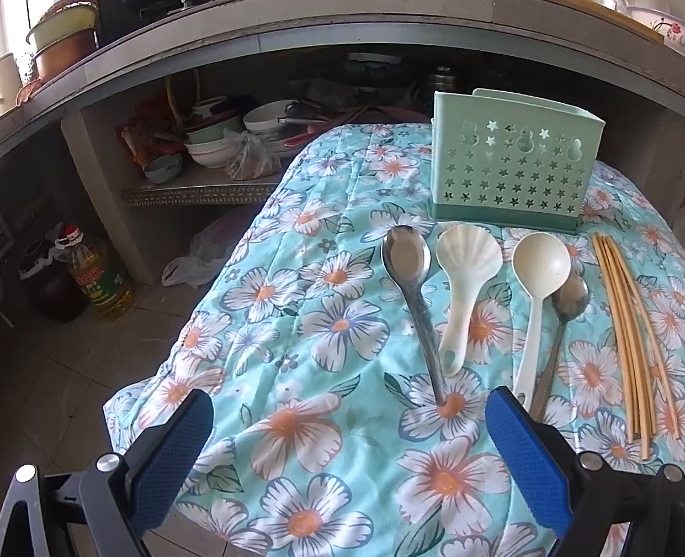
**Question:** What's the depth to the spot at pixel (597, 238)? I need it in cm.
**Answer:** Around 31 cm.

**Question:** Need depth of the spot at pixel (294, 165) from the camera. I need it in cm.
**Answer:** I'd estimate 50 cm.

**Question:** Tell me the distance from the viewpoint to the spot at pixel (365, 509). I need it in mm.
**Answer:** Around 159 mm.

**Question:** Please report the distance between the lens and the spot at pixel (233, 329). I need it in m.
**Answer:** It's roughly 0.27 m from the lens.

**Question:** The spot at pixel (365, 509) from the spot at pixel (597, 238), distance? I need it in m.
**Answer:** ~0.36 m

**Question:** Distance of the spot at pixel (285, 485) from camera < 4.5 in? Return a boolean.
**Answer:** false

